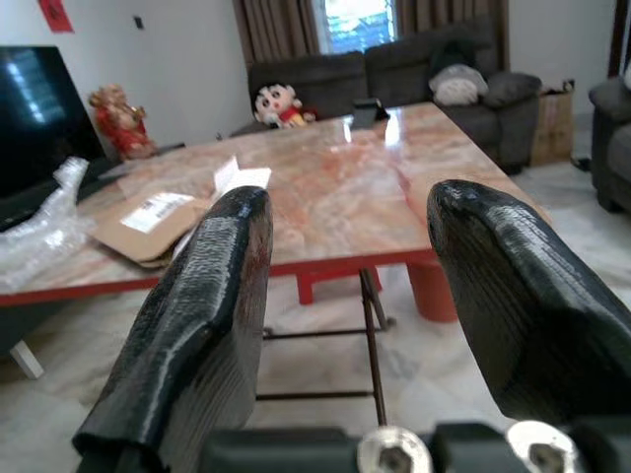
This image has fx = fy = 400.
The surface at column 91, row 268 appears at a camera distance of 21.8 inches.
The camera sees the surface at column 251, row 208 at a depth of 2.9 inches.
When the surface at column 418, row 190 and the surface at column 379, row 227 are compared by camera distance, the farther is the surface at column 418, row 190.
